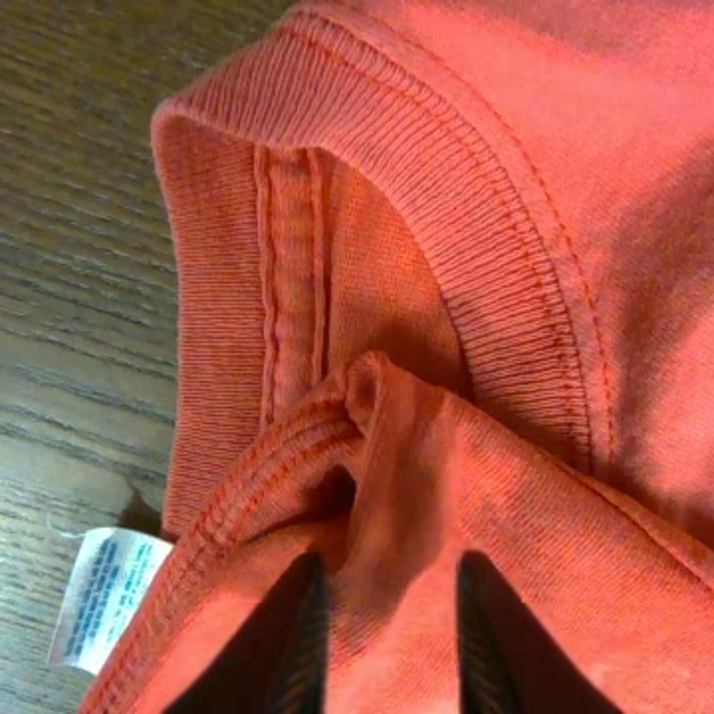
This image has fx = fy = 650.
(1) Should a rope on the T-shirt seen at x=713, y=237 be pulled leftwards to centre it in the frame?
Solution: Yes.
(2) Which way should the T-shirt seen at x=713, y=237 be pushed to move it toward the nearest side edge of the photo, left or right?
Solution: Right.
